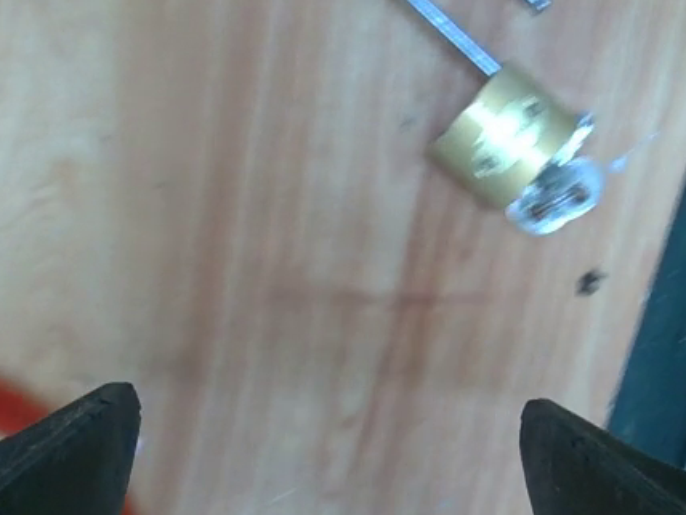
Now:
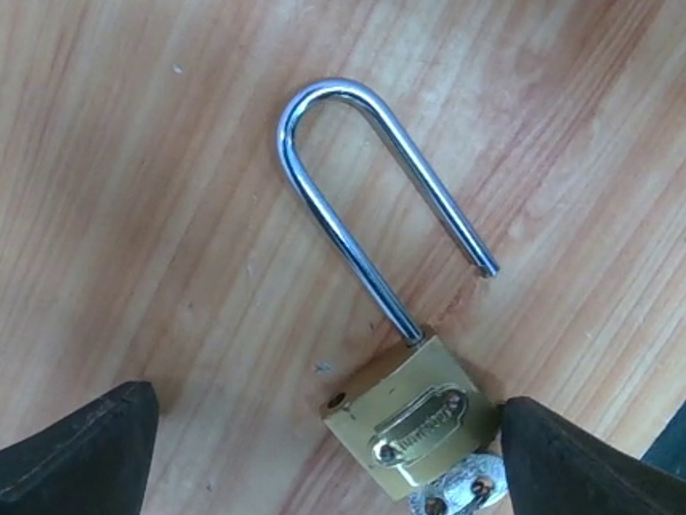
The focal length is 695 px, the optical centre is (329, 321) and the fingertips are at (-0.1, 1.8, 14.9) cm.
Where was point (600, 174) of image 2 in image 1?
out of view
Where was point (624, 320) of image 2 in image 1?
[639, 2]
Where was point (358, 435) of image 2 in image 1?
[458, 155]
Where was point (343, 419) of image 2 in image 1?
[443, 142]
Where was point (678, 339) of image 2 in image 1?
out of view
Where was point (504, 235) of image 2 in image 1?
out of view
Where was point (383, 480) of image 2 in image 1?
[489, 190]
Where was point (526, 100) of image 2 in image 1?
out of view
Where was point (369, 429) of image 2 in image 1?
[466, 147]
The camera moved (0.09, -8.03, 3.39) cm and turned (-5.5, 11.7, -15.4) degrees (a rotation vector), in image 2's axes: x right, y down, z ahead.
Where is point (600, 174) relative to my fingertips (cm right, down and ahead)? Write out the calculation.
Match in image 1: out of view, so can't triangulate
Depth ≈ 14.2 cm
Right of the camera = (x − centre x) × depth / focal length = (600 − 329) × 14.2 / 695 = 5.5 cm
Down from the camera = (y − centre y) × depth / focal length = (174 − 321) × 14.2 / 695 = -3.0 cm
From the fingertips = (right, down, depth) − fingertips = (5.5, -3.0, 14.2) − (-0.1, 1.8, 14.9) = (5.6, -4.8, -0.7) cm
Between the fingers? no
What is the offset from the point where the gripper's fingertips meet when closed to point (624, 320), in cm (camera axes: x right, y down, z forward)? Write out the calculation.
Match in image 1: (639, 2)
Lens distortion: small
With the camera's turn undone = (639, 2) rotated by (5.5, -11.7, 15.4) degrees = (569, 21)
Shift in y = 21 − 320 = -299 px
Pixels from centre = 21 − 321 = -300 px
Depth = (focal length × move down − pixels from centre × move ahead) / shift = (695 × (-8.03) − (-300) × 3.39) / (-299) = (-5580.85 − (-1017)) / (-299) = -4563.85 / (-299) = 15.3 cm
Right of the camera = (x − centre x) × depth / focal length = (624 − 329) × 15.3 / 695 = 6.5 cm
Down from the camera = (y − centre y) × depth / focal length = (320 − 321) × 15.3 / 695 = 0.0 cm
From the fingertips = (right, down, depth) − fingertips = (6.5, 0.0, 15.3) − (-0.1, 1.8, 14.9) = (6.6, -1.8, 0.4) cm
Between the fingers? no
